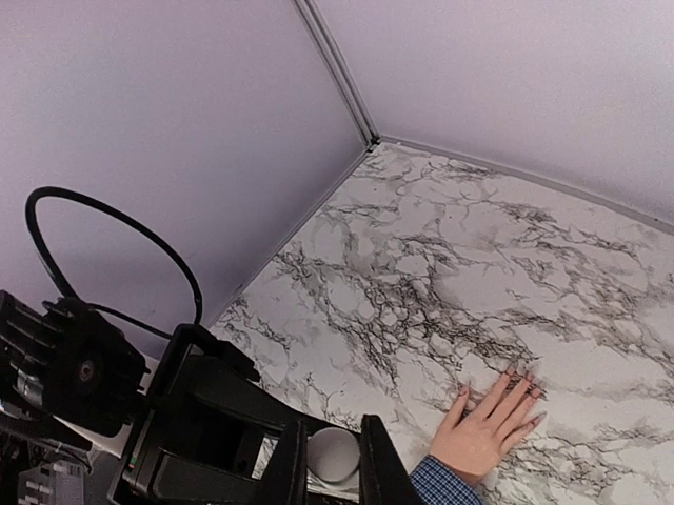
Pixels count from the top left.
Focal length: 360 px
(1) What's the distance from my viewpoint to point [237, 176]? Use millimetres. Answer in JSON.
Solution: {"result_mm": 678}
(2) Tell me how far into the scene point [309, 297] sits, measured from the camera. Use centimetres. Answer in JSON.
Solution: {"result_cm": 62.4}
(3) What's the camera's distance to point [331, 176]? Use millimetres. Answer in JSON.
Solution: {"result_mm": 832}
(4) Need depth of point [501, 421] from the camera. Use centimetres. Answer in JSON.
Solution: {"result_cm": 35.5}
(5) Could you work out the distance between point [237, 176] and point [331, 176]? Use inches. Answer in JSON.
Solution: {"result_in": 9.5}
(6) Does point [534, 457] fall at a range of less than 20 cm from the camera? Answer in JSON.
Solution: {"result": false}
